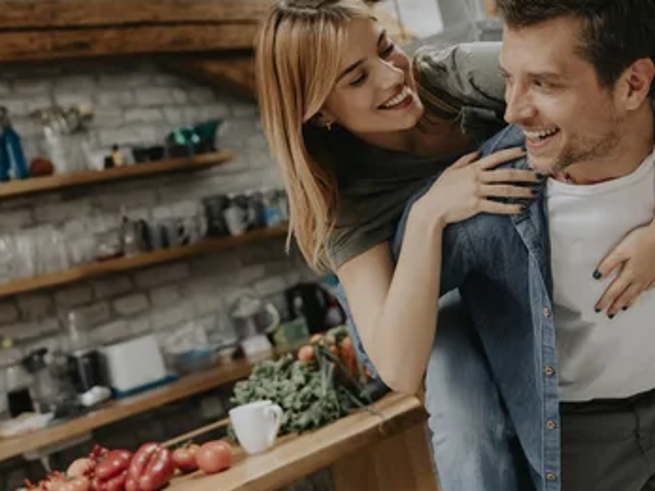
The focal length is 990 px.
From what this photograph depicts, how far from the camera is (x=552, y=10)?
1.46 meters

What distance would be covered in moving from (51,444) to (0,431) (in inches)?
9.2

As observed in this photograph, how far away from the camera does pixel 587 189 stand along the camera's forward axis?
1555 mm

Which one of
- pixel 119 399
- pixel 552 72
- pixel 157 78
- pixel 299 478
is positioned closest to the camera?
pixel 552 72

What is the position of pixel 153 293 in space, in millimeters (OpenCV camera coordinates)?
(-973, 269, 5525)

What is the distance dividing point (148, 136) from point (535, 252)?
14.3ft

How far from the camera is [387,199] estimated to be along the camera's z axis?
1.73 m

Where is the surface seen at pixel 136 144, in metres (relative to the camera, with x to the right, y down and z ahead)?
(-1.08, -0.57, 5.54)

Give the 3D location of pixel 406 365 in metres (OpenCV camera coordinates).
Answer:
(0.12, 0.19, 1.56)

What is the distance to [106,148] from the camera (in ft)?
17.9

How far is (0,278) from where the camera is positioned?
4.78 meters

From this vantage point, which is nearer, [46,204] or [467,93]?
[467,93]

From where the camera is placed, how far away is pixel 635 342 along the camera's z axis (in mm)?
1637

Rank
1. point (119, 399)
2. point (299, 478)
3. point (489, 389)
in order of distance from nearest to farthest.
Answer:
point (489, 389), point (299, 478), point (119, 399)

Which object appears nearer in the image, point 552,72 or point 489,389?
point 552,72

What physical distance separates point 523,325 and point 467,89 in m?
0.43

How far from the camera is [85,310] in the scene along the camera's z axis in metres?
5.21

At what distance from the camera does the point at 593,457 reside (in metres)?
1.70

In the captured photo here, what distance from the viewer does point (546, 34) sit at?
1.46 meters

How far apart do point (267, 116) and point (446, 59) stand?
1.19 ft

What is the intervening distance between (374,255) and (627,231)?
413 millimetres

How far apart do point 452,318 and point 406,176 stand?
0.89 ft
